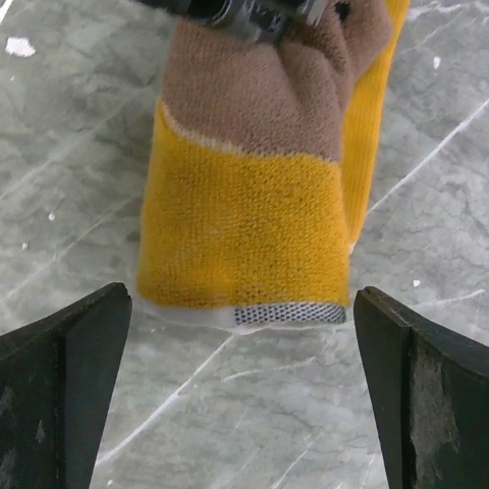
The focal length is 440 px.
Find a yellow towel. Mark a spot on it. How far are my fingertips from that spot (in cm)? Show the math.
Where the fingertips would meet: pixel (241, 298), depth ≈ 14.9 cm
Yellow towel: pixel (270, 111), depth ≈ 13.8 cm
Forward = object depth - fingertip depth = 13.8 - 14.9 = -1.1 cm
Right of the fingertips ≈ 0.9 cm
Down from the fingertips ≈ -6.0 cm
Distance = sqrt(forward^2 + right^2 + down^2) = sqrt((-1.1)^2 + 0.9^2 + (-6.0)^2) = 6.2 cm
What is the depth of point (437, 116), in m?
0.214
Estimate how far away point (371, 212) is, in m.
0.212
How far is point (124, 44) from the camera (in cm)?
16.4
